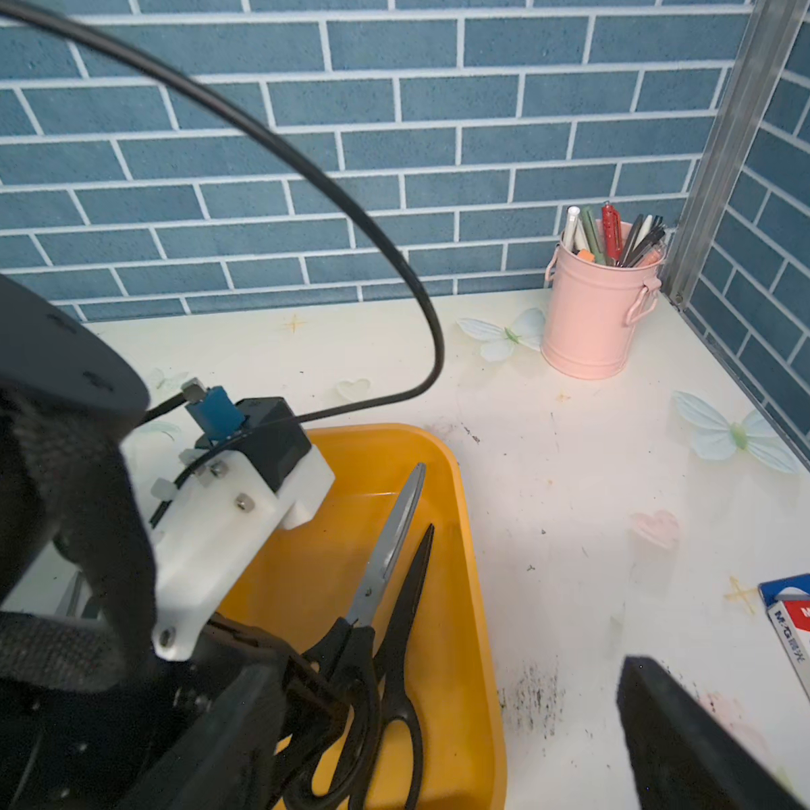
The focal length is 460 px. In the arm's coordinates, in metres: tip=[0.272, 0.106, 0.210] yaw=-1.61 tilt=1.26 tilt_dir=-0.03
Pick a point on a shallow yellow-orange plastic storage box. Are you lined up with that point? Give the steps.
Shallow yellow-orange plastic storage box: pixel (464, 754)
Going straight down, the gripper lands: below the image
Error right in the image ≈ 0.008 m
Error up in the image ≈ 0.027 m
Image right, in the arm's axes = (cos(yaw), sin(yaw)) = (cos(-1.61), sin(-1.61)) = (-0.039, -0.999)
Image up, in the arm's axes = (-sin(yaw), cos(yaw)) = (0.999, -0.039)
Move = error right × image right + error up × image up = 0.008 × (-0.039, -0.999) + 0.027 × (0.999, -0.039) = (0.027, -0.009) m
New position = tip + move = (0.272, 0.106) + (0.027, -0.009) = (0.299, 0.097) m
Length of the move = √(0.027² + (-0.009)²) = 0.028 m
Lined up (within 0.02 m)? 0.028 ≥ 0.02, so no
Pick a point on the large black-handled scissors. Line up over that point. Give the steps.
Large black-handled scissors: pixel (343, 662)
Going straight down, the gripper lands: below the image
Error right in the image ≈ -0.053 m
Error up in the image ≈ 0.051 m
Image right, in the arm's axes = (cos(yaw), sin(yaw)) = (cos(-1.61), sin(-1.61)) = (-0.039, -0.999)
Image up, in the arm's axes = (-sin(yaw), cos(yaw)) = (0.999, -0.039)
Move = error right × image right + error up × image up = -0.053 × (-0.039, -0.999) + 0.051 × (0.999, -0.039) = (0.053, 0.051) m
New position = tip + move = (0.272, 0.106) + (0.053, 0.051) = (0.325, 0.157) m
Length of the move = √(0.053² + 0.051²) = 0.074 m
Lined up already (within 0.02 m)? 0.074 ≥ 0.02, so no
